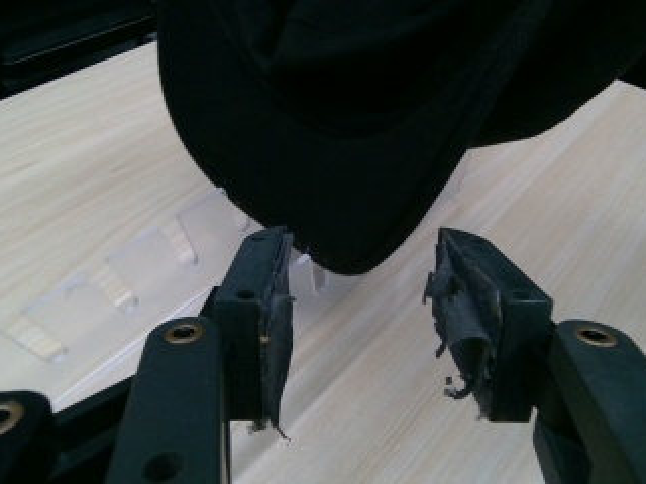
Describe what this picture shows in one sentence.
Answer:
An open black gripper with worn, peeling finger pads is pointed at a black cap and a clear plastic piece with slots on a light wood-grain surface.
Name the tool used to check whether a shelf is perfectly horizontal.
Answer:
A spirit level
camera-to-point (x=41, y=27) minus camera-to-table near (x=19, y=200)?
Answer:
61.9 centimetres
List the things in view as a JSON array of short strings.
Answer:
["black cap", "clear plastic piece with slots", "black gripper fingers", "light wood-grain surface"]
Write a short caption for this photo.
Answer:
Worn gripper facing a black cap
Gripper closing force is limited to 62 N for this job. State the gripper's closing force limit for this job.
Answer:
62 N
